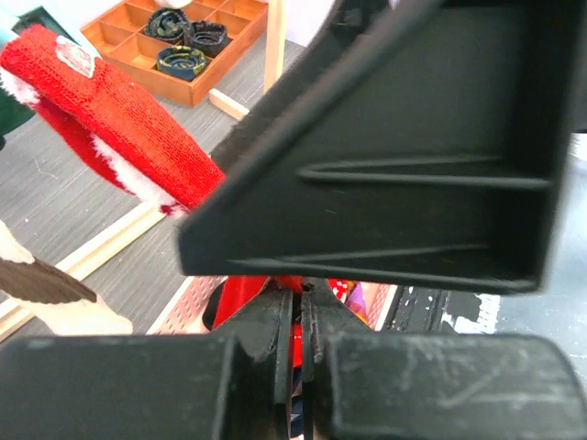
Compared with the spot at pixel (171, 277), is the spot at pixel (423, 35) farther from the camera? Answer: no
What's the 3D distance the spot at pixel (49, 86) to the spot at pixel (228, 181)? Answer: 1.9 in
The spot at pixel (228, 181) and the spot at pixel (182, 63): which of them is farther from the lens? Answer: the spot at pixel (182, 63)
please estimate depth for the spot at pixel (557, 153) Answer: 2.8 in
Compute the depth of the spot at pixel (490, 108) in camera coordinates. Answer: 3.1 in
